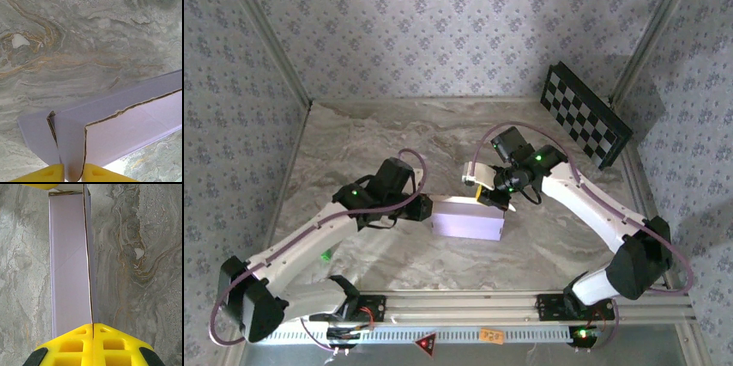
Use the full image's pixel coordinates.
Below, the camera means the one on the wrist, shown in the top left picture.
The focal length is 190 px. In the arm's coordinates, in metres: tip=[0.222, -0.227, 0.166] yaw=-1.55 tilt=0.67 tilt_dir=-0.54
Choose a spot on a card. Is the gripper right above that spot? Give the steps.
Card: pixel (139, 122)
Where the gripper would land: (68, 172)
Error right in the picture: about 0.047 m
Error up in the picture: about 0.025 m
Picture right, in the arm's axes = (cos(yaw), sin(yaw)) = (cos(-1.55), sin(-1.55)) = (0.021, -1.000)
Picture up, in the arm's axes = (-sin(yaw), cos(yaw)) = (1.000, 0.021)
Move = error right * picture right + error up * picture up = 0.047 * (0.021, -1.000) + 0.025 * (1.000, 0.021) = (0.026, -0.046) m
New position = tip + move = (0.222, -0.227) + (0.026, -0.046) = (0.248, -0.273) m
Length of the move = sqrt(0.026^2 + (-0.046)^2) = 0.053 m
Lined up (within 0.02 m)? 0.053 >= 0.02, so no
